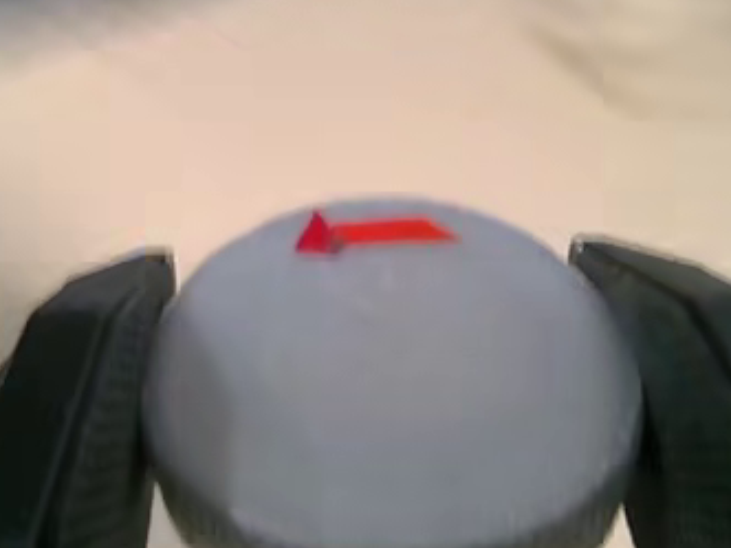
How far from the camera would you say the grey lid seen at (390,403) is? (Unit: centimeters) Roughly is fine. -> 8 cm.
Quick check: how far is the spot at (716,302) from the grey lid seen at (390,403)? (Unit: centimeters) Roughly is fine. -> I get 3 cm.
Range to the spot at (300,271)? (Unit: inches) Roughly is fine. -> 4 in or so.
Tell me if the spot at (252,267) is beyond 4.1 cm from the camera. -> Yep.
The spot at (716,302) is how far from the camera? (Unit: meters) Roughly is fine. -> The camera is 0.08 m from the spot at (716,302).
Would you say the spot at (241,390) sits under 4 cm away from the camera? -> Nope.
